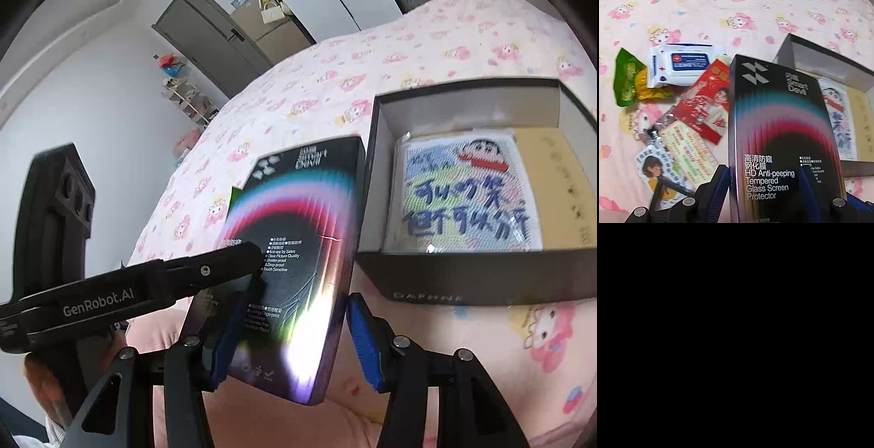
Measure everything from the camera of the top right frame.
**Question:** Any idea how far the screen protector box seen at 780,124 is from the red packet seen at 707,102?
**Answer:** 8.1 inches

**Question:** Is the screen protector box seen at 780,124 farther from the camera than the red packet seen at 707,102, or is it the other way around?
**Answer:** The red packet

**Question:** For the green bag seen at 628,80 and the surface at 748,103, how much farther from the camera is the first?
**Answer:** 6.3 inches

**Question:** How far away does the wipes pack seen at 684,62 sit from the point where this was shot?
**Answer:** 12.8 inches

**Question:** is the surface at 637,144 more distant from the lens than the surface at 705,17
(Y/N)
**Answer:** N

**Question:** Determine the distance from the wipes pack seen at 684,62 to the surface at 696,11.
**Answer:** 9.3 inches

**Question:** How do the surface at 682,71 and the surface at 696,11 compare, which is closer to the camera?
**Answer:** The surface at 682,71

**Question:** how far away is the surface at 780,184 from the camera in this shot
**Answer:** 4.0 inches

